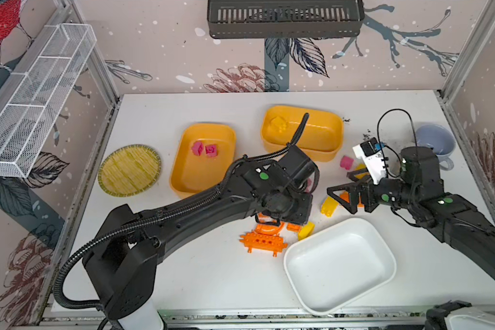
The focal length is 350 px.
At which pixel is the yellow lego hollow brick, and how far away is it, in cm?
(278, 123), 113.3 cm
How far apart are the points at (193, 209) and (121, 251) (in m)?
0.11
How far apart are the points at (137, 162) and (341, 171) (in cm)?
61.6
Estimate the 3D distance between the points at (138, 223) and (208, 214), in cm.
10.1
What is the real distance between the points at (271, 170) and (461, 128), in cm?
87.8
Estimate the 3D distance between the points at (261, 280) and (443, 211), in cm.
45.5
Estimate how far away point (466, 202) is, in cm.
61.6
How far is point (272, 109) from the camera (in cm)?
115.8
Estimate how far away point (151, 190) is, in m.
0.99
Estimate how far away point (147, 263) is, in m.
0.43
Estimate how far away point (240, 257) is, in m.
0.88
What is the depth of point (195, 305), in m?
0.83
